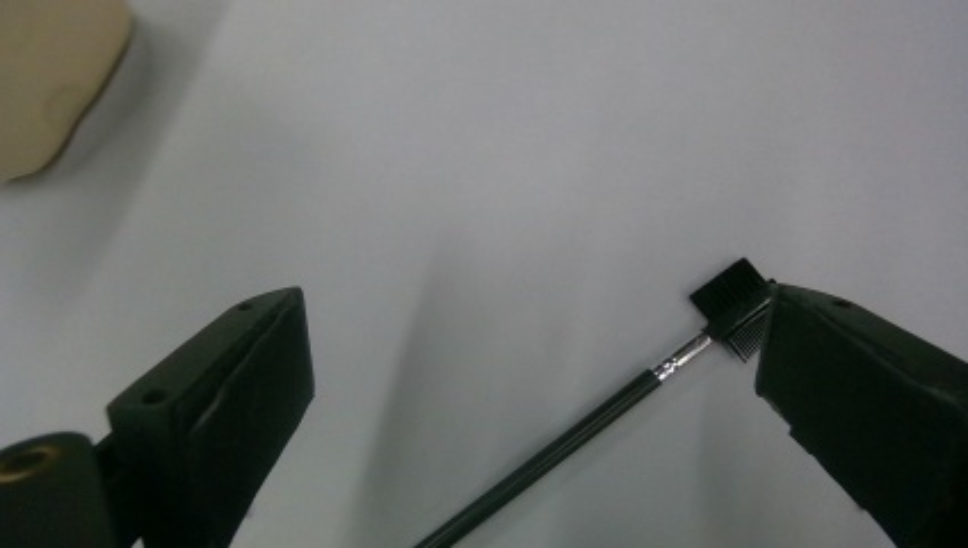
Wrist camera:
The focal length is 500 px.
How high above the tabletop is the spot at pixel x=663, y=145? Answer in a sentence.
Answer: Measured up from the tabletop, the spot at pixel x=663, y=145 is at 0.0 centimeters.
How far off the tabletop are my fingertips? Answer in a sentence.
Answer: To bring its tips level with the tabletop, the hand must descend 4.1 centimeters.
